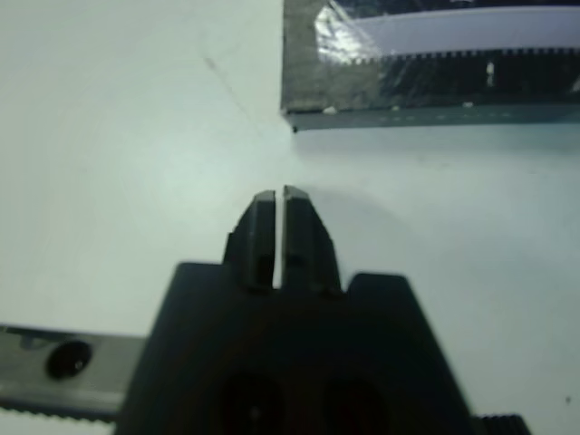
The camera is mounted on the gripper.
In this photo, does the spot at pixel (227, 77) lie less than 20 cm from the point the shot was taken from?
yes

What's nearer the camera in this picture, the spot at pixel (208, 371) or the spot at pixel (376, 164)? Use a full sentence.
Comparing the spot at pixel (208, 371) with the spot at pixel (376, 164), the nearer to the camera is the spot at pixel (208, 371).

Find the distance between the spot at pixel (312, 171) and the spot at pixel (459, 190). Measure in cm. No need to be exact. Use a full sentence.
Going straight from the spot at pixel (312, 171) to the spot at pixel (459, 190) covers 6 cm.

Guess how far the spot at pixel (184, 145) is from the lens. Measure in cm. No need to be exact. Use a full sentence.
Seen from the camera, the spot at pixel (184, 145) lies at a depth of 14 cm.

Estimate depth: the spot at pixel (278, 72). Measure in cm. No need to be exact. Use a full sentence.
The distance between the lens and the spot at pixel (278, 72) is 12 cm.

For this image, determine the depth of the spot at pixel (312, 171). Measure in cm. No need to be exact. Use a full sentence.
The camera sees the spot at pixel (312, 171) at a depth of 12 cm.

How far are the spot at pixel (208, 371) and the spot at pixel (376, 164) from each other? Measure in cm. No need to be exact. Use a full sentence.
As the crow flies, the spot at pixel (208, 371) to the spot at pixel (376, 164) is 10 cm.

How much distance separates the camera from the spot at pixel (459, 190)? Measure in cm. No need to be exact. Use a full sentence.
The depth of the spot at pixel (459, 190) is 11 cm.

